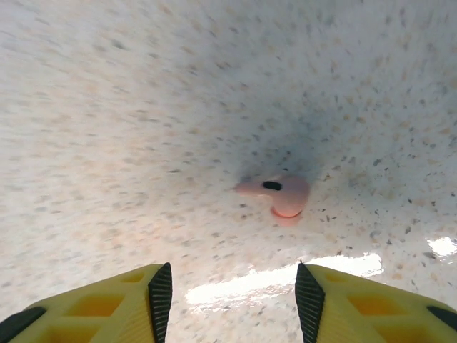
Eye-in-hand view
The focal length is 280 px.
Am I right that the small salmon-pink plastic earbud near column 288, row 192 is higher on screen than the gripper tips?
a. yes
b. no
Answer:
a. yes
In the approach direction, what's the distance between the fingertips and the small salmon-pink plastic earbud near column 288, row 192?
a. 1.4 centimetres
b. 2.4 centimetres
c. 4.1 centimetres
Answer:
c. 4.1 centimetres
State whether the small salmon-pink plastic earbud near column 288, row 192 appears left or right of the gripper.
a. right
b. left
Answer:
a. right
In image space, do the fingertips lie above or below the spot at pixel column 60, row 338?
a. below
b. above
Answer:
b. above
